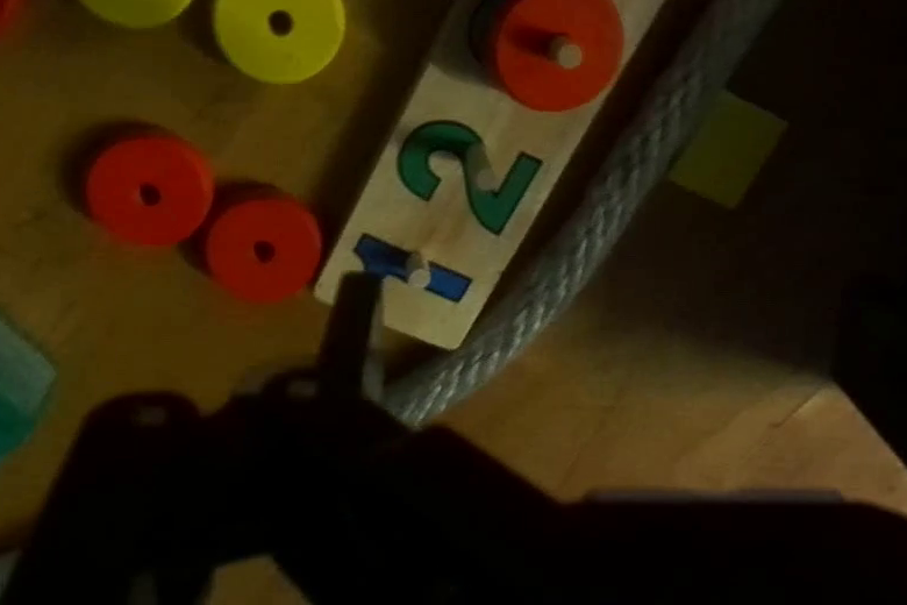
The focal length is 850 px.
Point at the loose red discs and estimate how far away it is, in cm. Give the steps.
Location: (148, 168)
Edge pixels: (91, 159), (205, 216)
Span in the image = sqrt((205 - 91)**2 + (216 - 159)**2) = 127 px
Actual span ~ 3.6 cm
Depth = focal length * actual span / span in the image = 850 * 3.6 / 127 = 24.1 cm
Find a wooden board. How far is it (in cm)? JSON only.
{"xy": [468, 99], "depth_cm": 25.4}
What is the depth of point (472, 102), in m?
0.254
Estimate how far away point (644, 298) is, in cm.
30.0
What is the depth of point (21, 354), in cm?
27.3
